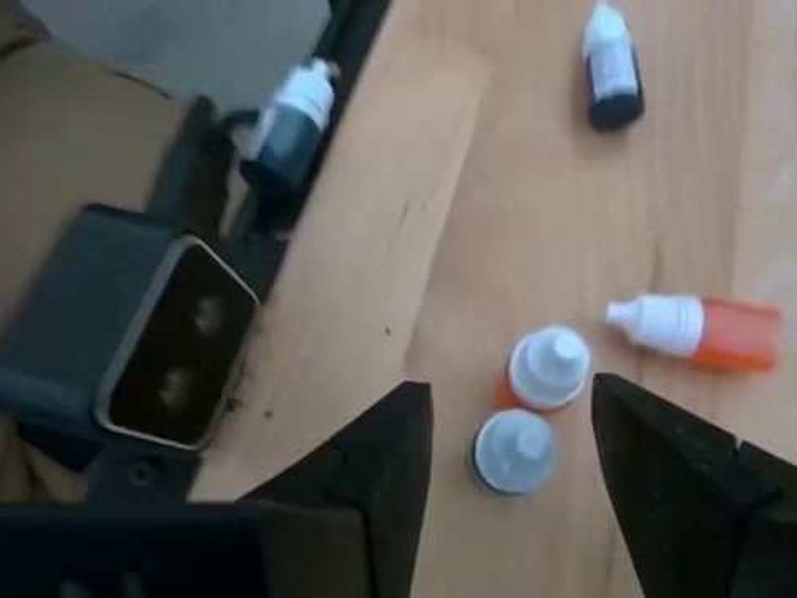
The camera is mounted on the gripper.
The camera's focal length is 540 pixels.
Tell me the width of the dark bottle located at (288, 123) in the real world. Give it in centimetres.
About 1.8 cm
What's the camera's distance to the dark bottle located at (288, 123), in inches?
About 6.5 in
